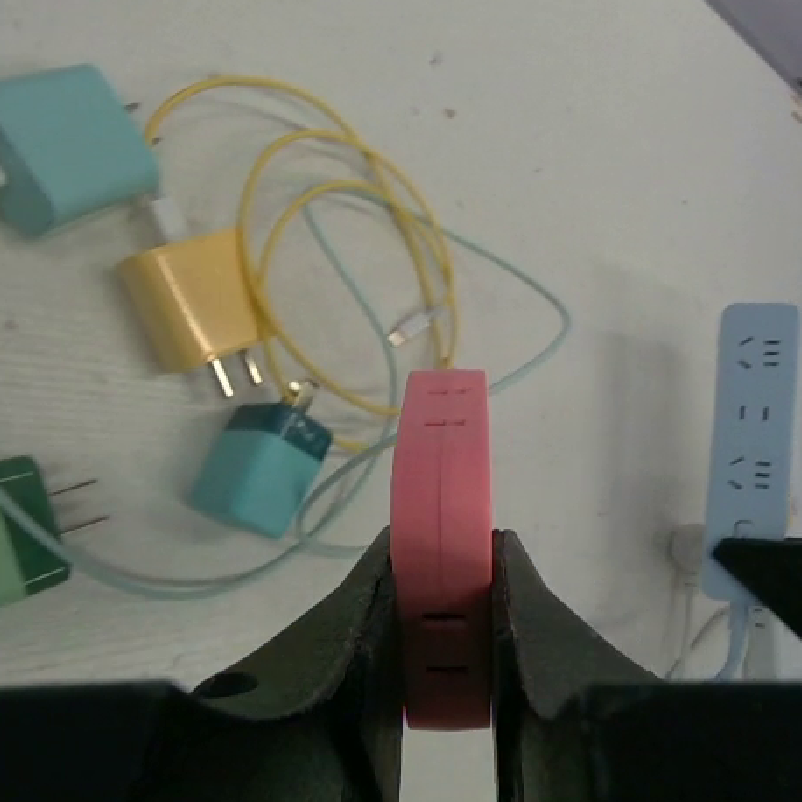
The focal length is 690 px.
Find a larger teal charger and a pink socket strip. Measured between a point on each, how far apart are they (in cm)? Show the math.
Larger teal charger: at (53, 147), depth ~ 19.9 cm
Pink socket strip: at (443, 457), depth ~ 12.2 cm
Difference across the image ~ 14.9 cm
Depth difference = 19.9 - 12.2 = 7.7 cm
Total distance = sqrt(difference across the image**2 + depth difference**2) = sqrt(14.9**2 + 7.7**2) = 16.8 cm
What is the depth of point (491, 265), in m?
0.377
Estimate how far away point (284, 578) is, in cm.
28.2
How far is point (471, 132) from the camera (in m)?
0.369
